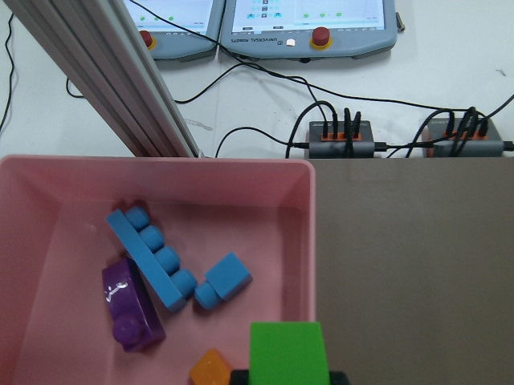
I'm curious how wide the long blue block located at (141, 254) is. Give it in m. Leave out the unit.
0.020

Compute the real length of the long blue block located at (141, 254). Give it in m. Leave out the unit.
0.131

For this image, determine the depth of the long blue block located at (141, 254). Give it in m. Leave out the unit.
0.396

